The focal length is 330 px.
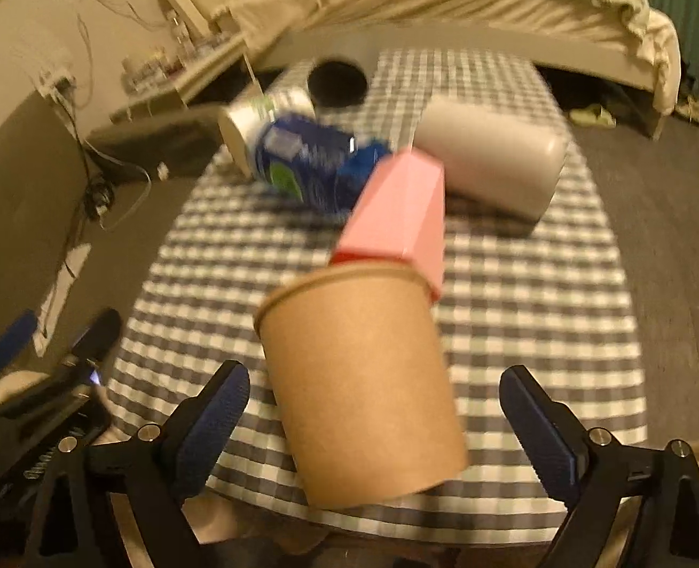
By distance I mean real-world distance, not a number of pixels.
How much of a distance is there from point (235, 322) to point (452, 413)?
162mm

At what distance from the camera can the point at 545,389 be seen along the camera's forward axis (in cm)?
15.8

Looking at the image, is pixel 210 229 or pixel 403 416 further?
pixel 210 229

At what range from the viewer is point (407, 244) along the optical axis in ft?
0.514

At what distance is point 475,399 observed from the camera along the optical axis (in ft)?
0.545

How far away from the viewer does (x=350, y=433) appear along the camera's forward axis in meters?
0.104

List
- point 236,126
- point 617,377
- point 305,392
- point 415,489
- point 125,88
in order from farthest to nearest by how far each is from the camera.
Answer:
point 125,88
point 236,126
point 617,377
point 305,392
point 415,489

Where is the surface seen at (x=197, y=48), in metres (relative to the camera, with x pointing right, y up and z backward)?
(-0.584, 0.852, -0.887)

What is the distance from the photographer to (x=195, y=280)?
25.1 cm

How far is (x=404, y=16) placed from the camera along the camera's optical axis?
88.3 centimetres

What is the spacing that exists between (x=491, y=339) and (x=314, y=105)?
13.22 inches

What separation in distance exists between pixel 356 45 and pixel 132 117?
0.936m

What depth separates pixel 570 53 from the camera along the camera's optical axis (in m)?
0.772

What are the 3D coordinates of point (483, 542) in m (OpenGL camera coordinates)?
(0.066, -0.137, -0.123)

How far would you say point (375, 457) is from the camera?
0.323 ft

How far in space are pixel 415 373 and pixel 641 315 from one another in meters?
0.874

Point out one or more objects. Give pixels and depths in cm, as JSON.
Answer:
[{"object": "pink faceted cup", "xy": [403, 214], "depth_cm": 17.1}, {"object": "blue bottle", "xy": [312, 166], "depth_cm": 20.8}, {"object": "white tumbler", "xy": [494, 160], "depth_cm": 18.8}, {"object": "checked table", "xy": [536, 321], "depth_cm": 18.0}, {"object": "brown paper cup", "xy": [366, 385], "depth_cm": 11.0}]

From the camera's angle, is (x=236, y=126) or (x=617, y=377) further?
(x=236, y=126)
